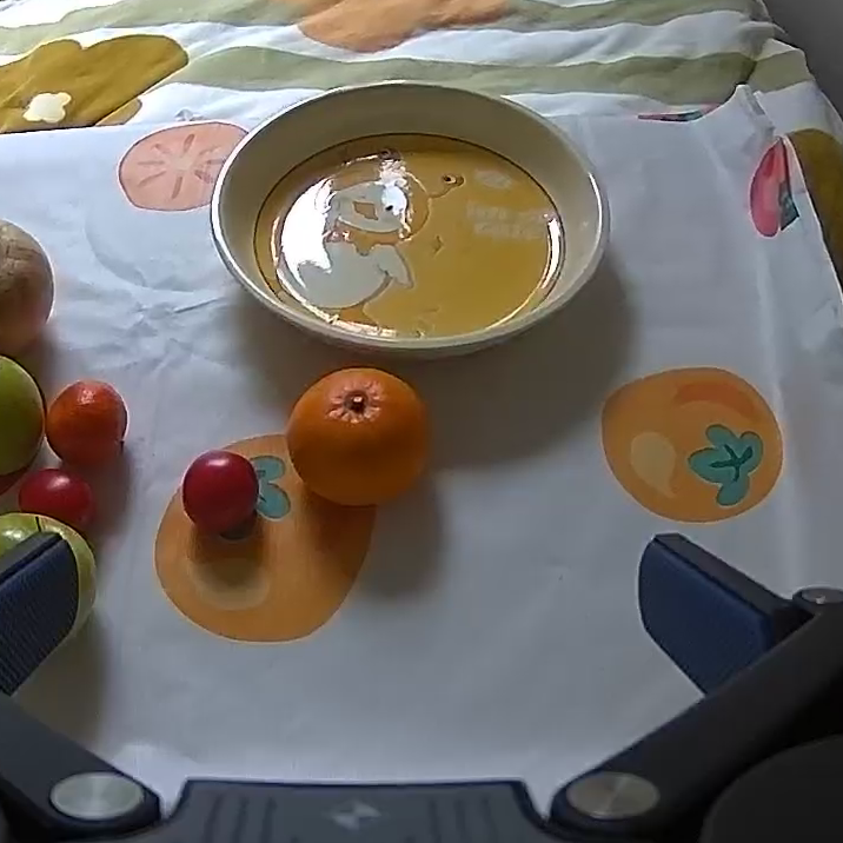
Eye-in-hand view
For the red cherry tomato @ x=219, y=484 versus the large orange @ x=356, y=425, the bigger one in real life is the large orange.
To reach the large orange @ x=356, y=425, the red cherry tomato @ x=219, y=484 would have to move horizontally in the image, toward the right.
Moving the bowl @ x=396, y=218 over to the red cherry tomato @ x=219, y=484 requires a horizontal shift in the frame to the left.
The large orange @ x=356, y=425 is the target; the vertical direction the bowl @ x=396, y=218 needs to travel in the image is down.
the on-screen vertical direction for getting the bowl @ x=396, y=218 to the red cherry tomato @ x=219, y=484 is down
